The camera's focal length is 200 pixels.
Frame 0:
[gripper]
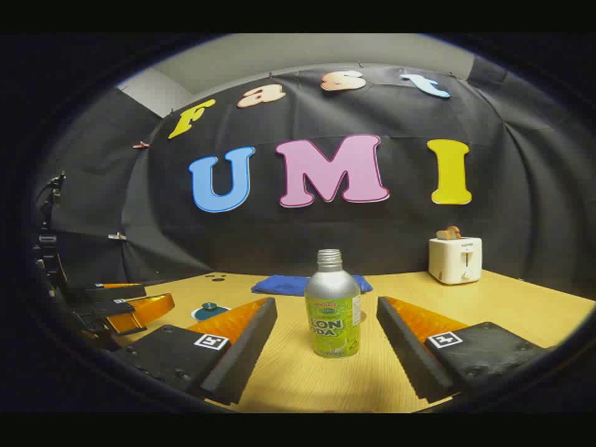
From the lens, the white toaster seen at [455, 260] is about 39.3 centimetres away.
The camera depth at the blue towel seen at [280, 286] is 57.9 centimetres.
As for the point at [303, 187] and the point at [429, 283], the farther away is the point at [303, 187].
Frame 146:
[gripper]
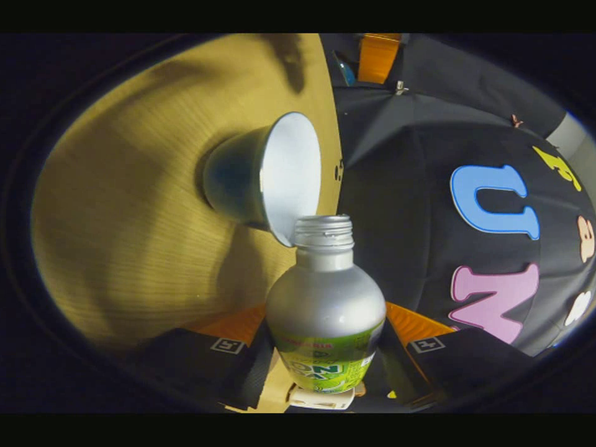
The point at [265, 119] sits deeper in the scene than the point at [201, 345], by 7.7 centimetres.
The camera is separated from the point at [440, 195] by 44.9 centimetres.
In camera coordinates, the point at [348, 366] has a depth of 8.1 centimetres.
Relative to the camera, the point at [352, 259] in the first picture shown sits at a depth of 66.8 centimetres.
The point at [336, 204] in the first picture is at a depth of 64.5 centimetres.
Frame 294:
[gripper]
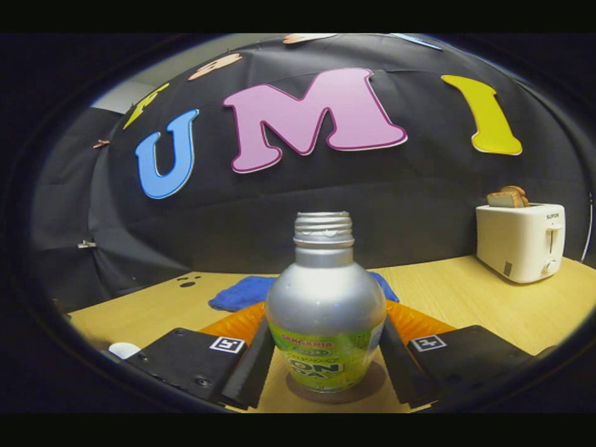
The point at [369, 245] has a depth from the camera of 40.6 centimetres.
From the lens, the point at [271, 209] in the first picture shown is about 70.3 centimetres away.
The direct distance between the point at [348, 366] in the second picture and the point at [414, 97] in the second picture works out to 73.7 centimetres.
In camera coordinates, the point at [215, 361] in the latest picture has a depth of 5.3 centimetres.
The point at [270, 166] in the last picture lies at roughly 39.3 centimetres from the camera.
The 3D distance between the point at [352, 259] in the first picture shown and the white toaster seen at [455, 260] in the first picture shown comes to 35.7 centimetres.
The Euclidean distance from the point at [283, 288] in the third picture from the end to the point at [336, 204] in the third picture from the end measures 34.8 centimetres.
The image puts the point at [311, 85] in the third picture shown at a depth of 31.8 centimetres.
